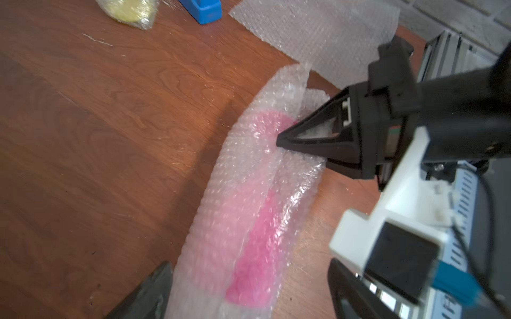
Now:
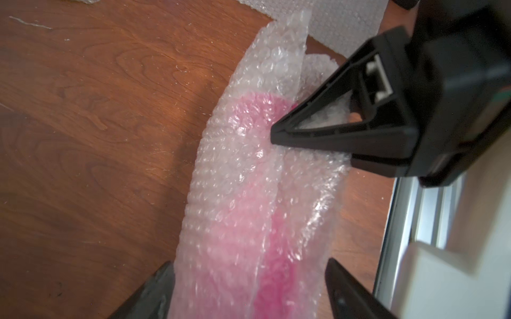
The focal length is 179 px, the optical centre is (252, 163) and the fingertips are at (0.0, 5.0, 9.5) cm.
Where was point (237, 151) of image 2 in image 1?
[252, 147]
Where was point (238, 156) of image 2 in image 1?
[252, 150]
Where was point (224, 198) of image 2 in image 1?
[238, 176]
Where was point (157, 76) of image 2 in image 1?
[189, 90]
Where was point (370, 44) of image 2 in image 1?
[346, 90]
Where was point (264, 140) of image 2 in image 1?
[272, 142]
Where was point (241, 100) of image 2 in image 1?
[260, 113]
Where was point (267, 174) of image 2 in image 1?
[270, 164]
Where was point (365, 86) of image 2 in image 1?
[341, 115]
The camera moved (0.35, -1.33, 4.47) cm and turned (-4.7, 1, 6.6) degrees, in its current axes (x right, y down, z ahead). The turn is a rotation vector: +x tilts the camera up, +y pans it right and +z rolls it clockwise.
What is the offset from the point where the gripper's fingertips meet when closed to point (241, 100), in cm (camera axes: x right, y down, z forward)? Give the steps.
Match in image 1: (260, 113)
Lens distortion: small
Without the rotation = (260, 113) rotated by (4.7, -1, -6.6) degrees = (250, 96)
Shift in x = 250 − 241 = 9 px, too small to triangulate
Depth ≈ 14.4 cm
Right of the camera ≈ -0.9 cm
Down from the camera ≈ -4.7 cm
From the fingertips = (right, down, depth) − fingertips = (-0.9, -4.7, 14.4) − (0.0, 5.0, 9.5) = (-0.9, -9.7, 4.9) cm
Would closing now pinch that exact spot? no
